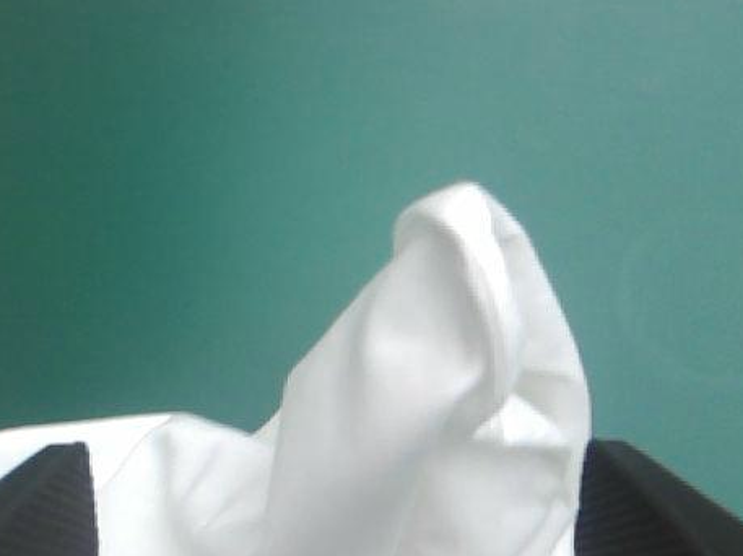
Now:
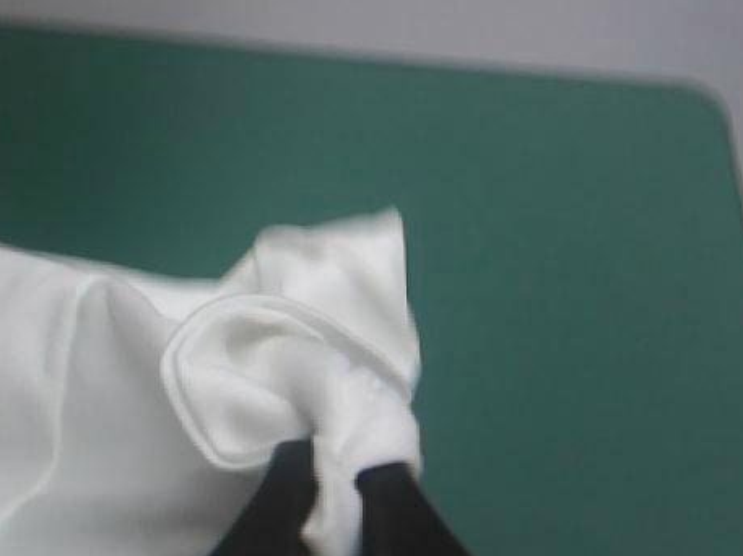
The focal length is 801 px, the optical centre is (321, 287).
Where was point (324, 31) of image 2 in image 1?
out of view
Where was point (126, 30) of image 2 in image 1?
out of view
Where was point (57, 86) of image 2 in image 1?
out of view
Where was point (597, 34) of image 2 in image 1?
out of view
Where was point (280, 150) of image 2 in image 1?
[394, 127]
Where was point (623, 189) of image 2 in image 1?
out of view
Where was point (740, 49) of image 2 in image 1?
out of view
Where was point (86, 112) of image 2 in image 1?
[60, 42]
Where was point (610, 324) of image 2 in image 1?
out of view
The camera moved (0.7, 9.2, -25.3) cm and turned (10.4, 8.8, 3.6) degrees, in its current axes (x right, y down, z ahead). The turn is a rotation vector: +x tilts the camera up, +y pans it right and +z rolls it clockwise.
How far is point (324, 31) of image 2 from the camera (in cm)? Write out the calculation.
In image 1: out of view, so can't triangulate
Depth by eye ≈ 61.7 cm
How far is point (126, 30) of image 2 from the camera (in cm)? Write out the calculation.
In image 1: out of view, so can't triangulate
Depth by eye ≈ 60.5 cm
